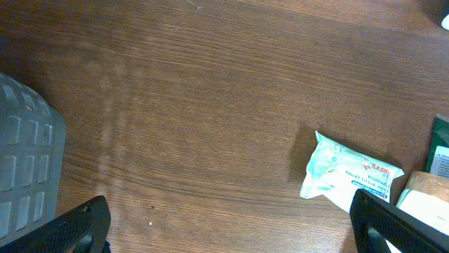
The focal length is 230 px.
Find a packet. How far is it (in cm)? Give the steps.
Location: (344, 171)
Edges: (308, 163), (389, 200)
Span in pixels = √((389 − 308)² + (200 − 163)²) = 89 px
Physical span ≈ 10.3 cm
Depth = focal length × physical span / span in pixels = 230 × 10.3 / 89 = 26.6 cm
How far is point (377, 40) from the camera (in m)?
0.326
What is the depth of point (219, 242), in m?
0.279
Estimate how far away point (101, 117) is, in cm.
29.0
